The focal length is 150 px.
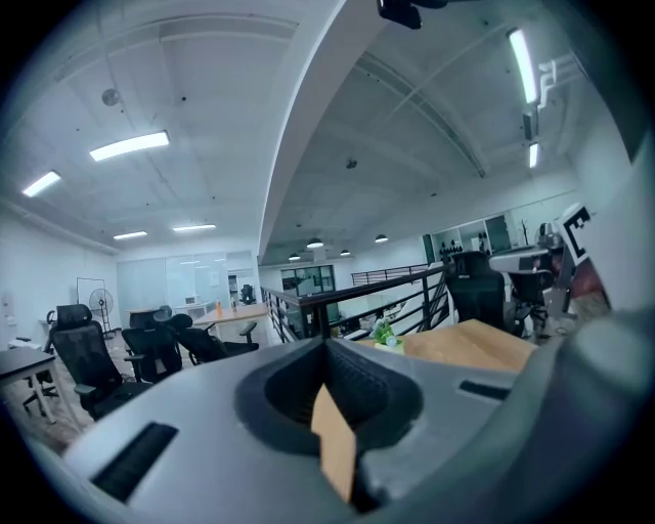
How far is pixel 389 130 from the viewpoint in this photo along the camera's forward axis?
2.185 metres

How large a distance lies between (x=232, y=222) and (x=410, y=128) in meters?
5.694

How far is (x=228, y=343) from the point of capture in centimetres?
151.9

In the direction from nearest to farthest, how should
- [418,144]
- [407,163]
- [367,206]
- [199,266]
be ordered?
1. [418,144]
2. [407,163]
3. [199,266]
4. [367,206]

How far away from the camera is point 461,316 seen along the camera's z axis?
1.019 m

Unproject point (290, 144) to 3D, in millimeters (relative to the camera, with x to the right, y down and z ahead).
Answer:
(-282, -905, 1002)

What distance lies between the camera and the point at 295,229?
19.747 ft

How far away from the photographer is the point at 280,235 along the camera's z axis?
20.125ft

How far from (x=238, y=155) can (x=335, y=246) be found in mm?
5323

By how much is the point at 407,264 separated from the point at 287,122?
22.339ft

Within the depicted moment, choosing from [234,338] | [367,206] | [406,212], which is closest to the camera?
[234,338]

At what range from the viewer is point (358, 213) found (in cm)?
591.7

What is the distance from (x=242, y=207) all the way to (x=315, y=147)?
298.6cm

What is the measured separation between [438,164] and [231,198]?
5.603 meters

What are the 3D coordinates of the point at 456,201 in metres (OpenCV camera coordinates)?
(5.163, -2.451, 4.848)

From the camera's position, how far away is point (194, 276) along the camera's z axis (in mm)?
3936

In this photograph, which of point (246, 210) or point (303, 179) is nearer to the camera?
point (303, 179)

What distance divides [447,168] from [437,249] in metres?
3.926

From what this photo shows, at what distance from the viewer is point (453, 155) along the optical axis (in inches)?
106.30

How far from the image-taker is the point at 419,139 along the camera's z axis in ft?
7.746

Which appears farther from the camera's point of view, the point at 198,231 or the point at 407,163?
the point at 198,231

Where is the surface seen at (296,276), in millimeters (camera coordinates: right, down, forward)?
(-1289, 600, 6401)

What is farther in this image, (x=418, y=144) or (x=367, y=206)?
(x=367, y=206)
